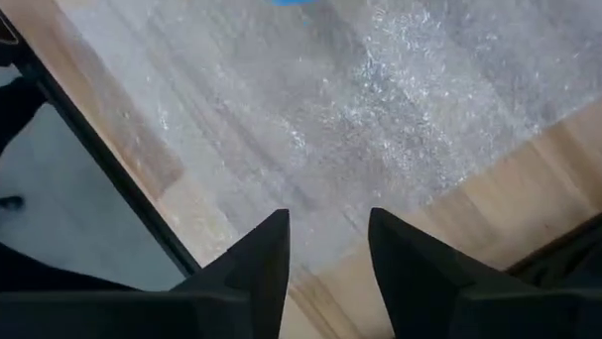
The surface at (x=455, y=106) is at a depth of 0.23 meters.
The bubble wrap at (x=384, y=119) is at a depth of 0.24 meters.
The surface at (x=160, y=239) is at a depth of 0.29 meters.
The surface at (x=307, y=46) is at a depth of 0.24 meters.
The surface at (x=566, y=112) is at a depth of 0.21 meters.
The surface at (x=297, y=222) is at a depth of 0.26 meters.
